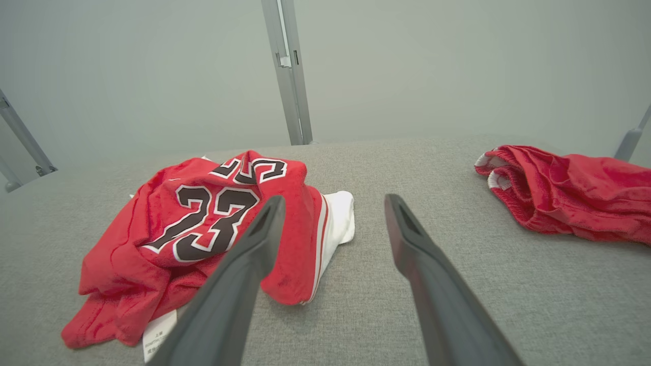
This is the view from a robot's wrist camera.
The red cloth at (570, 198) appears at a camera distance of 21 cm.
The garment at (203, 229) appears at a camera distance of 21 cm.
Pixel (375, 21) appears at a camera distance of 61 cm.
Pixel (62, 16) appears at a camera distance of 64 cm.
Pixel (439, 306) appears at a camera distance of 6 cm.
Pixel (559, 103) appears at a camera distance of 67 cm.
